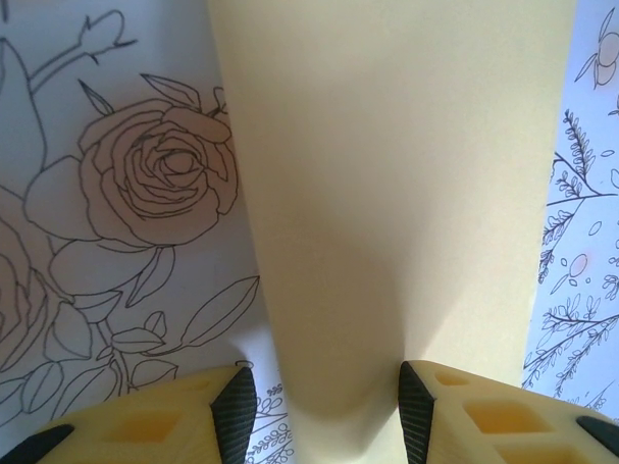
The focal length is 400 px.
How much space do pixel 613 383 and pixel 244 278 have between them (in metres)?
0.198

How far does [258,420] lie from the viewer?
0.322 feet

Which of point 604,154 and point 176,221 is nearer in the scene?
point 176,221

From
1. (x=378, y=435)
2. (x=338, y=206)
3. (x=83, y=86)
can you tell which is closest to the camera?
(x=83, y=86)

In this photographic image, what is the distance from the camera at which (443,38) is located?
8.3 cm

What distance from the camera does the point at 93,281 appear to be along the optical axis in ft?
0.232

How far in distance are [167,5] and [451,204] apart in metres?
0.074

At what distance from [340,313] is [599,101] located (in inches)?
3.82

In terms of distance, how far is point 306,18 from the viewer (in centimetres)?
7.1

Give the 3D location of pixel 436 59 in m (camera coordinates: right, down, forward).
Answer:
(0.027, -0.037, 0.084)

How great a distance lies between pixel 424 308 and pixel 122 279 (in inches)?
2.91

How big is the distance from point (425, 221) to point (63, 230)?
76mm

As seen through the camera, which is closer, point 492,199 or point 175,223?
point 175,223

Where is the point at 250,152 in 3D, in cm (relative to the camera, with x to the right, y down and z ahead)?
(-1.1, -1.5, 7.5)

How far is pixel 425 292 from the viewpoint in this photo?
0.342 feet

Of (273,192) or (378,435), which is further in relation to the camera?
(378,435)

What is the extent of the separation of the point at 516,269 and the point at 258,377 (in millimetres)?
84

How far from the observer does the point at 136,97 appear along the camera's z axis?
0.210 ft

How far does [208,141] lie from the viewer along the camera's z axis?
71 millimetres

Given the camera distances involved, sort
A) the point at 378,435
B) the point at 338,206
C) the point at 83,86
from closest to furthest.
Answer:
1. the point at 83,86
2. the point at 338,206
3. the point at 378,435

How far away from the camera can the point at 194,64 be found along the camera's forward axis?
0.066m

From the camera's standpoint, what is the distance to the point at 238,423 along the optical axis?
8.5 centimetres

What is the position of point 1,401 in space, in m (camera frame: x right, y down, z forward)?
(-0.055, 0.030, 0.071)
